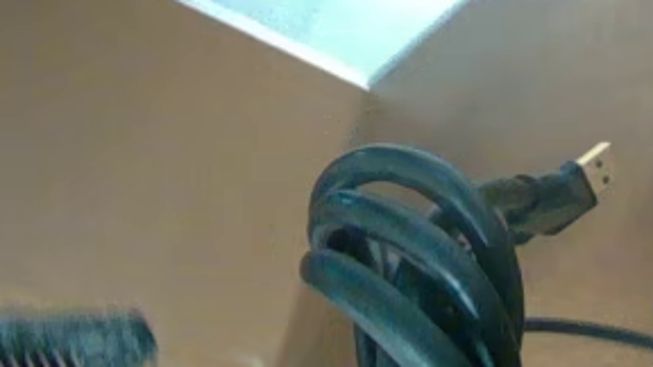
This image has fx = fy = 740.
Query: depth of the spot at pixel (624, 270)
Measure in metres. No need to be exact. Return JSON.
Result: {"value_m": 0.36}
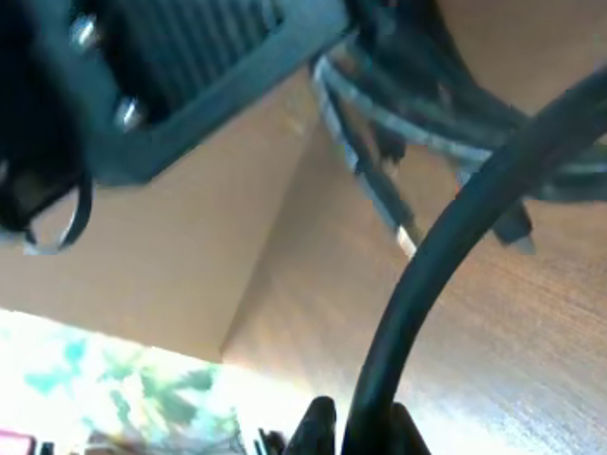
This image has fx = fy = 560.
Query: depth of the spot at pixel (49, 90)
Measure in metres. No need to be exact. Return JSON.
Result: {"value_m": 0.15}
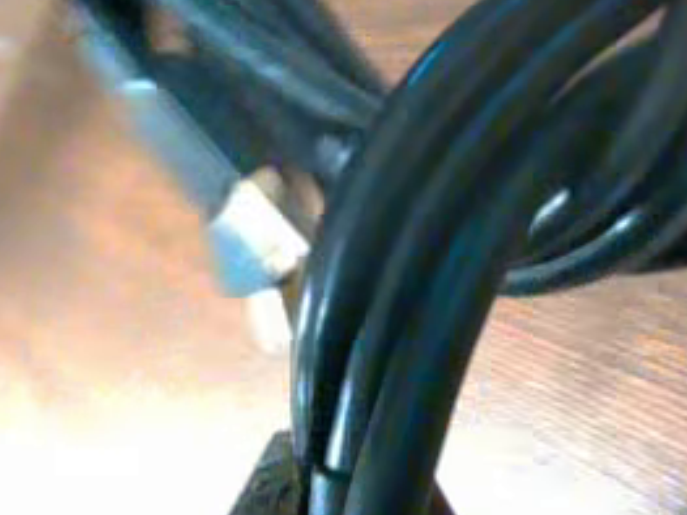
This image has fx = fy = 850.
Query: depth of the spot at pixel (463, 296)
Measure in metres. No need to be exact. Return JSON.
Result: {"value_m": 0.07}
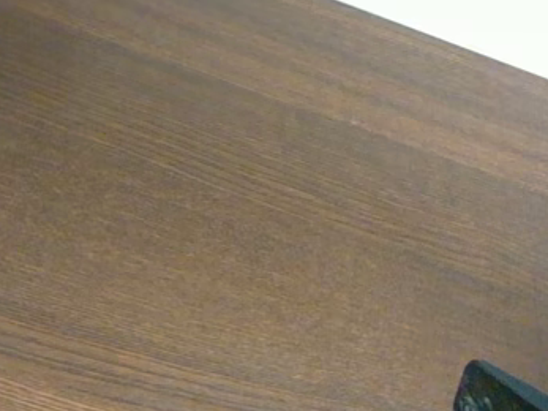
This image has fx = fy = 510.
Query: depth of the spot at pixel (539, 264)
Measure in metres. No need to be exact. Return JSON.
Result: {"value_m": 0.47}
